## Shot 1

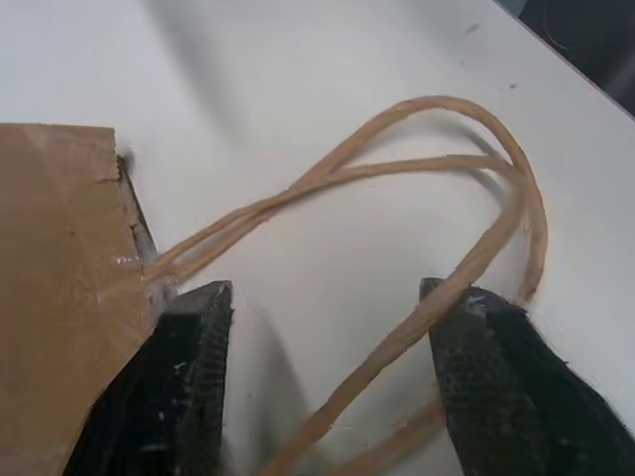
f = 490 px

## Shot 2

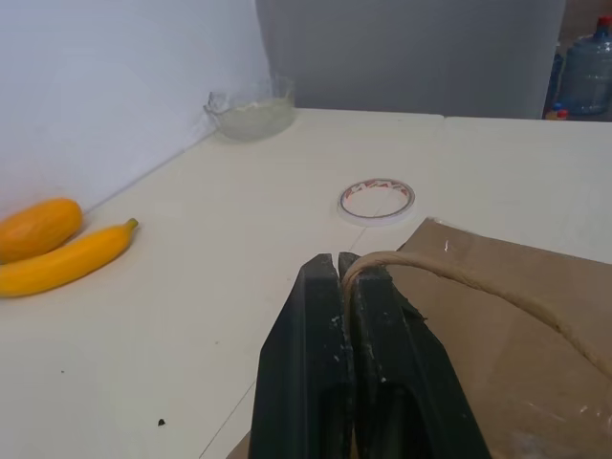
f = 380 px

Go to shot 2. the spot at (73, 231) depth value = 20.1 inches.
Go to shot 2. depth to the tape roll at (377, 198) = 17.9 inches.
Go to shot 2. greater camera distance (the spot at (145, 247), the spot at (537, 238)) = The spot at (145, 247).
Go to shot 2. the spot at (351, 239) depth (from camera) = 16.0 inches.
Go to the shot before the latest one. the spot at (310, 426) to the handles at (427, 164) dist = 3.0 inches.
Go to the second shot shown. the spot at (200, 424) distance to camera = 10.6 inches.
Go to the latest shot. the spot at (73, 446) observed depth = 10.8 inches.
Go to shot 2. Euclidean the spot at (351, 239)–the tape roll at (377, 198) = 3.0 inches.
